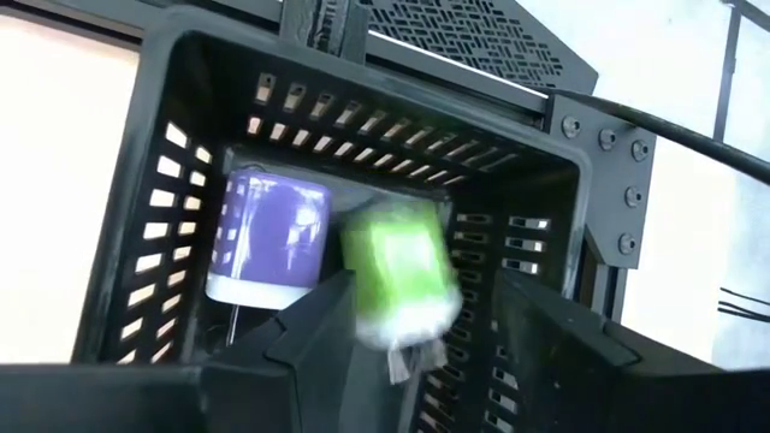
fingertip-to-black basket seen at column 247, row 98 lateral offset (cm; use signs: + is right): -5
wrist cam up-down from the gripper axis to the black basket (cm; positive means up): 5
